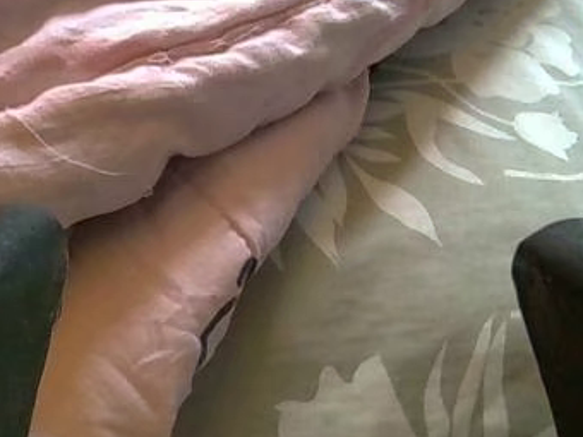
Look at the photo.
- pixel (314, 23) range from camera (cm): 22
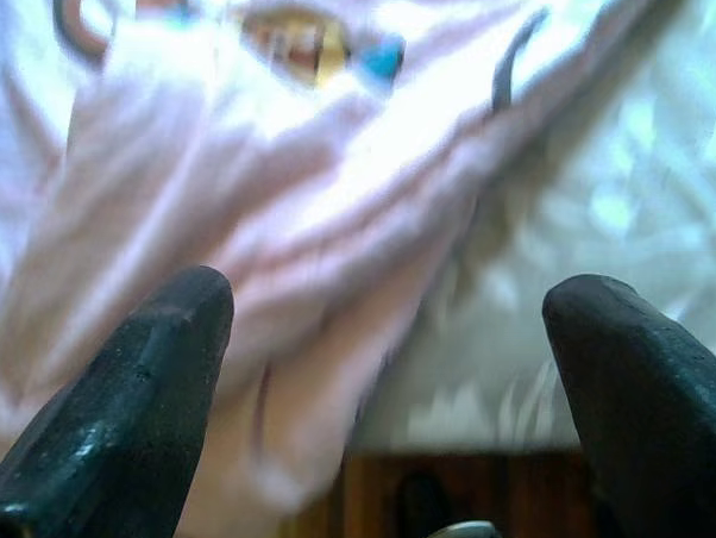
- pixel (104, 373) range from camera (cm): 6
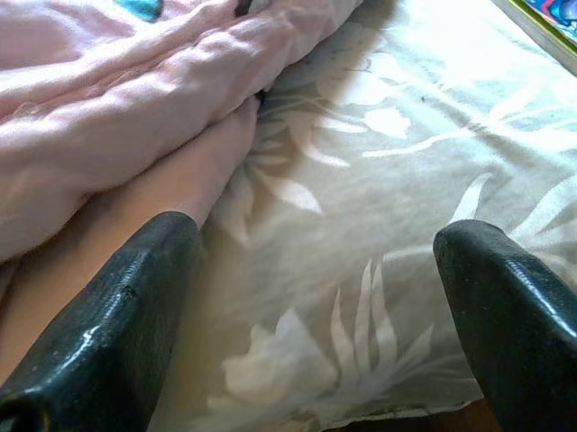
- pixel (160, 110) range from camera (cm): 13
